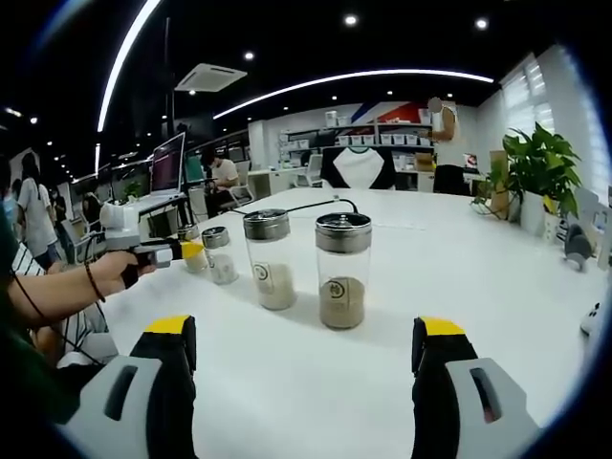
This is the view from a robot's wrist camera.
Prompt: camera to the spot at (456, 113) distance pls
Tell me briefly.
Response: 3.24 m from the camera.

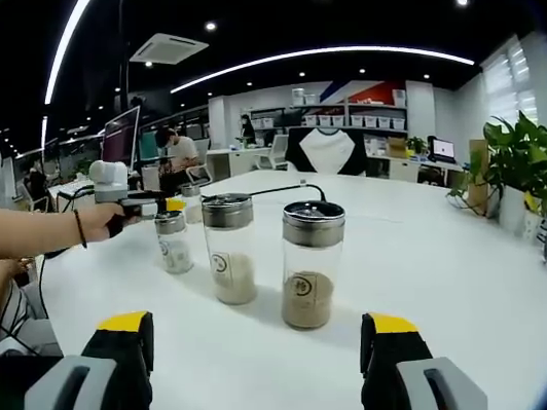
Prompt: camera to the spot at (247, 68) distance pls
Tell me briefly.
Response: 4.67 m from the camera.

